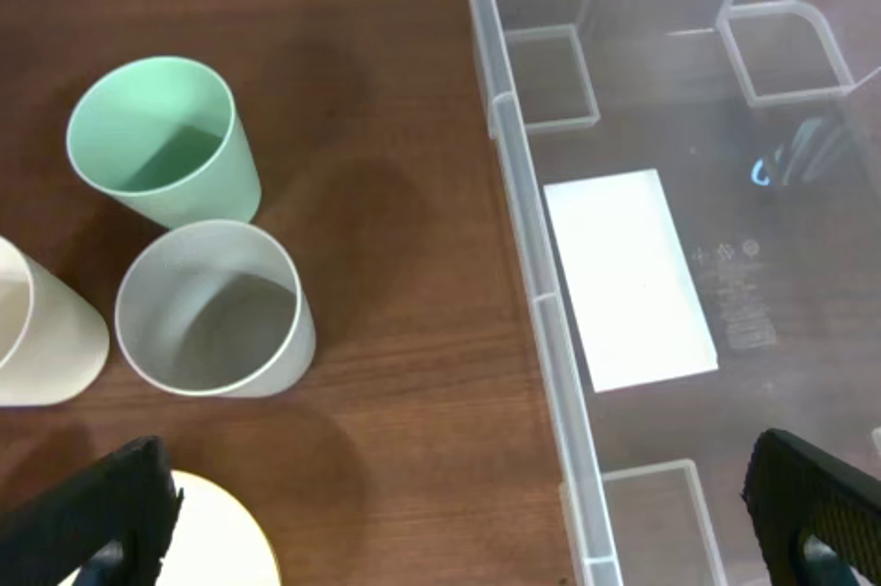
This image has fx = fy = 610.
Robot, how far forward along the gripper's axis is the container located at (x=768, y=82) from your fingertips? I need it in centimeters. 33.6 cm or so.
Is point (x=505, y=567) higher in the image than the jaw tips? No.
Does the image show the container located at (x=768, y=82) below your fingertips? No.
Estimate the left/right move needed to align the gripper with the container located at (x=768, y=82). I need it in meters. Probably 0.200 m to the right.
